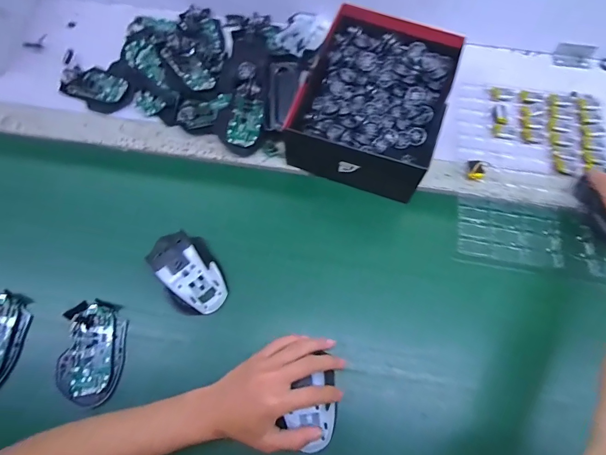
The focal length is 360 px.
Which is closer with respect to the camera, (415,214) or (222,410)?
(222,410)

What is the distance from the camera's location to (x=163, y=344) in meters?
0.462

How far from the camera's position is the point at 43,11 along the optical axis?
658 millimetres

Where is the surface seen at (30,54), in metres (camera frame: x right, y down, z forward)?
(-0.453, -0.288, 0.596)

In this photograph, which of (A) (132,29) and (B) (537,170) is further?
(A) (132,29)

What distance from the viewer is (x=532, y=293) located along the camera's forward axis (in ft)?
1.493

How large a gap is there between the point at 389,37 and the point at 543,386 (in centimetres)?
51.3

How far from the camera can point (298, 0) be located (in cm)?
101.4

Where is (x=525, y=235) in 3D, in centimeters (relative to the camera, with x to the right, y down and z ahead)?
(29.8, 1.1, 48.1)

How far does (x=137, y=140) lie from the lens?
540 millimetres

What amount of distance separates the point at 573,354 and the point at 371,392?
0.246 metres

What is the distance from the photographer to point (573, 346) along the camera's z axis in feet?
1.409

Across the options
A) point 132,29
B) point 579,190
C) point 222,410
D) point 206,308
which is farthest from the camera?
point 132,29

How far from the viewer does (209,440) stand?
0.366 metres

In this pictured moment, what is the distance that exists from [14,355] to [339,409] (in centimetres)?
38.7

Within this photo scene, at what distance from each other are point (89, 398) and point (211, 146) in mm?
355

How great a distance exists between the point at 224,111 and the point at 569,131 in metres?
0.524

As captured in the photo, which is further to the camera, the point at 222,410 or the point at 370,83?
the point at 370,83

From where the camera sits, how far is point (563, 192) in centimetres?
50.7

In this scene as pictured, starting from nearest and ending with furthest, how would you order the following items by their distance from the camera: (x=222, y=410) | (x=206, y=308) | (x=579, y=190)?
(x=222, y=410)
(x=206, y=308)
(x=579, y=190)

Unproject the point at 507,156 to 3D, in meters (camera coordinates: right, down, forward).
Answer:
(0.304, -0.106, 0.535)

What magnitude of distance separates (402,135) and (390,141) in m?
0.022

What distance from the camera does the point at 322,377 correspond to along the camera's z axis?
391mm
